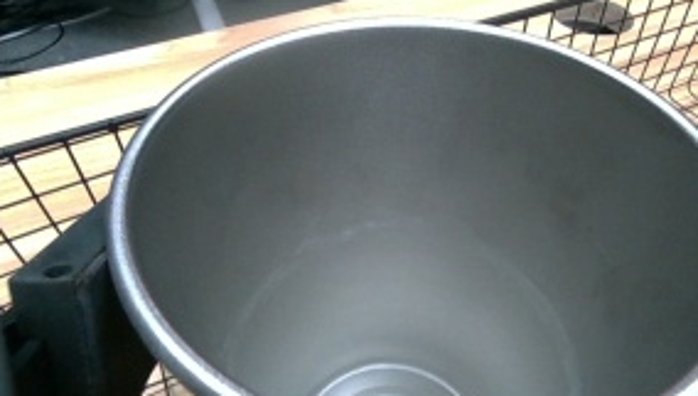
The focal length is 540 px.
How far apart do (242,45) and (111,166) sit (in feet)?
0.360

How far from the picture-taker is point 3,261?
20.8cm

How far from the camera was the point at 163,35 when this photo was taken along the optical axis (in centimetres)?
151.0

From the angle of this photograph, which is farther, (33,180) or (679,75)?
(679,75)

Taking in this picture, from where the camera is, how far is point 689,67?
286 millimetres

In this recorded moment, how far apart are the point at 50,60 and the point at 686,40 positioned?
155.0 cm

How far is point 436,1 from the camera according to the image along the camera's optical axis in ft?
1.130

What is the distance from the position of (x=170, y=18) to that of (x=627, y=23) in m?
1.514

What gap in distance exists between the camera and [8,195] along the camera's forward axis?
233mm

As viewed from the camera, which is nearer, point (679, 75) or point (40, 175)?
point (40, 175)

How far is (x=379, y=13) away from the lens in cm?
33.4

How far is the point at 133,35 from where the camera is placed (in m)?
1.514

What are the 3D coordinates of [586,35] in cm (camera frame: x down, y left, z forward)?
(-9.7, -14.1, 31.0)

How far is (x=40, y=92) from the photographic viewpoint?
28.4 cm

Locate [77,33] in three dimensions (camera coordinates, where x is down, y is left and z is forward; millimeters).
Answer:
(-482, 795, 1537)

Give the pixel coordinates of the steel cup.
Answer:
(431,242)

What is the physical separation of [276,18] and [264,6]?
1.383 meters
